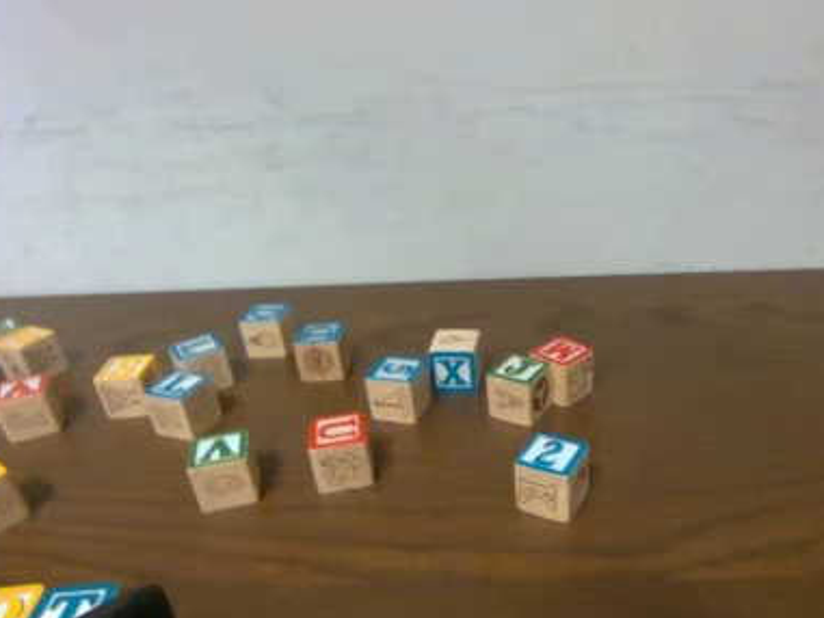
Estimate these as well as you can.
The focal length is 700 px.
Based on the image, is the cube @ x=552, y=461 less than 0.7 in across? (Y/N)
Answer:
N
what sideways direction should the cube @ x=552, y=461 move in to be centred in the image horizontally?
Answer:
left
